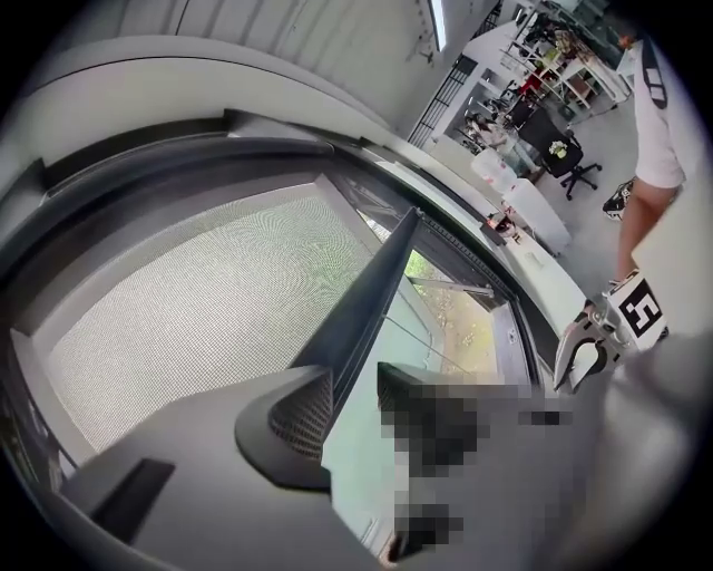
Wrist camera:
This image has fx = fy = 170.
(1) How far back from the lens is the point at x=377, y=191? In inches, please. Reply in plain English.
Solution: Looks like 18.6 inches.
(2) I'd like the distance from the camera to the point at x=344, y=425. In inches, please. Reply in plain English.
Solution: Roughly 11.2 inches from the viewpoint.
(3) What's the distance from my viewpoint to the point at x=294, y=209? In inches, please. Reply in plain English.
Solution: Estimated at 16.5 inches.
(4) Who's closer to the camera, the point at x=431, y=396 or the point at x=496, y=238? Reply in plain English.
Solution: The point at x=431, y=396 is nearer.
